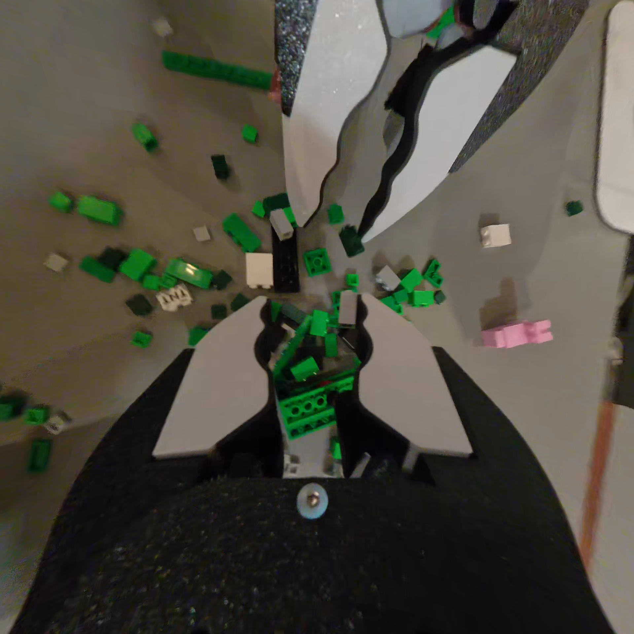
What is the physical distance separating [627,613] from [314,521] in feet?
1.398

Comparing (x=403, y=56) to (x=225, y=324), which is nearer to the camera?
(x=225, y=324)

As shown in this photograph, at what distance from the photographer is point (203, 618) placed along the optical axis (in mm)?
38

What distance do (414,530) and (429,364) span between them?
4.9 cm

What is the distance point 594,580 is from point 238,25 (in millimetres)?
523

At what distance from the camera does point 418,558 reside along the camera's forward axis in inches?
1.69

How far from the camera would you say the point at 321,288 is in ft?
0.602

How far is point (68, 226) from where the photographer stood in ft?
0.482

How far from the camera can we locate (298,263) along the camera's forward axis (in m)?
0.178

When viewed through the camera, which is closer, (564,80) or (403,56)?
(403,56)

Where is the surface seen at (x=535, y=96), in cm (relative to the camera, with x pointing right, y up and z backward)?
(19.3, 19.4, -23.4)

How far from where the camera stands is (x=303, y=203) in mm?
132

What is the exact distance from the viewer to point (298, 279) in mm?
174

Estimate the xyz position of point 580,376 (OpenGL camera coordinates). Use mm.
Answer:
(239, -54, -241)

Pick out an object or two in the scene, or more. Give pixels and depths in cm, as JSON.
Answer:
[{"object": "grey brick", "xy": [347, 306], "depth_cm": 13.1}, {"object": "dark green brick", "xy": [350, 240], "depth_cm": 15.7}, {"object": "desk", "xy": [102, 102], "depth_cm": 15.1}]

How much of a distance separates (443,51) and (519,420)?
25.4cm

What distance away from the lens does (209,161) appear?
16.6 centimetres

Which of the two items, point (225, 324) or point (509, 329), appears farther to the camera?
point (509, 329)
